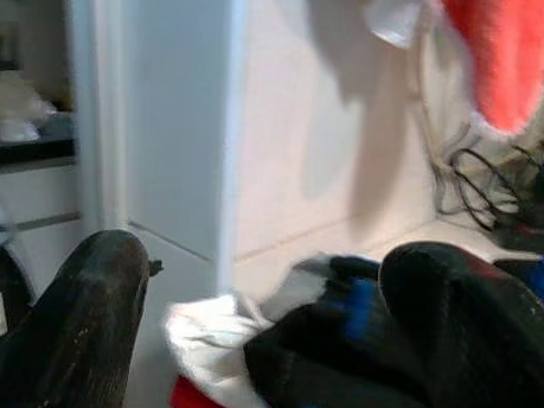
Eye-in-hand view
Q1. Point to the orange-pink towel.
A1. (492, 29)

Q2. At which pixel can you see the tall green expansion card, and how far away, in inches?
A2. No tall green expansion card in view, so I can't say.

